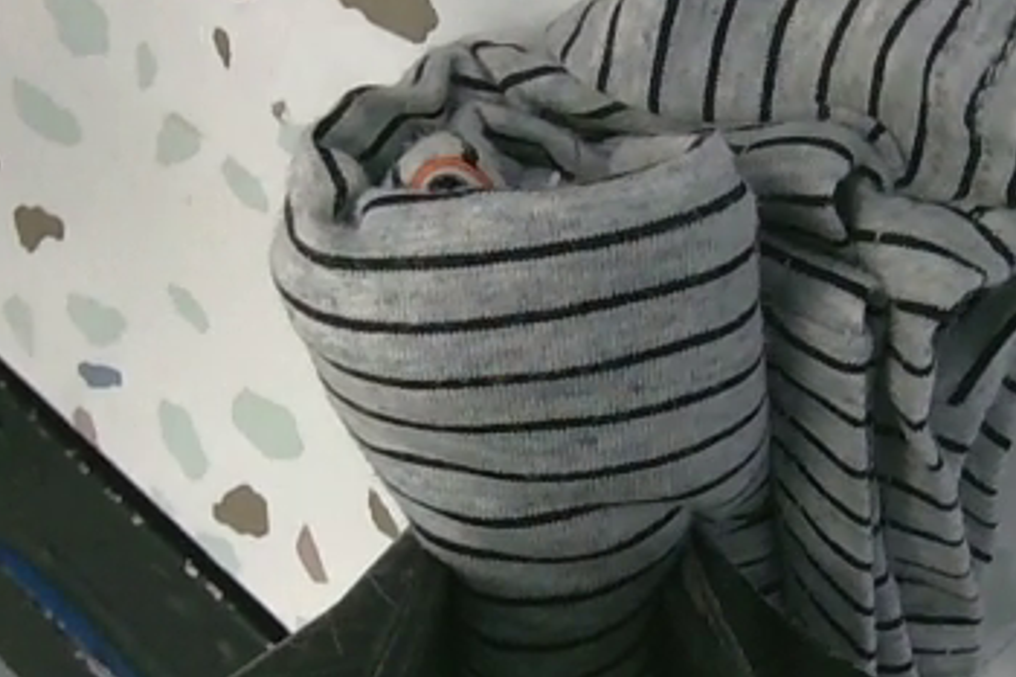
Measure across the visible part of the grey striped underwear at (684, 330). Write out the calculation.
Physical size ≈ 7.8 cm
Edge pixels: (287, 203), (1008, 435)
Apparent size = √((1008 - 287)² + (435 - 203)²) = 757 px
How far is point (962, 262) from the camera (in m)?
0.107
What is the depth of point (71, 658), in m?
0.309
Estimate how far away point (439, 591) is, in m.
0.115
